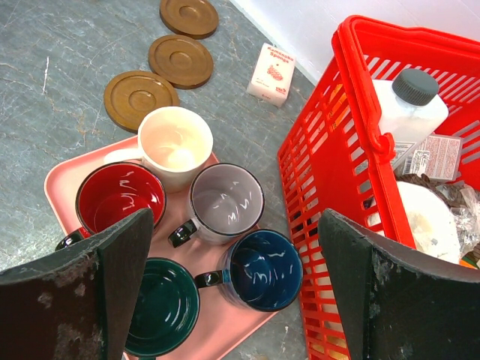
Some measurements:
(1) Relative to the red mug at pixel 117,189, is a rightward gripper move in the camera view a move toward or away from it?
Solution: away from
(2) Which of the image's two halves, left or right, should you print if you want the part of the red basket at pixel 334,138 in the print?
Solution: right
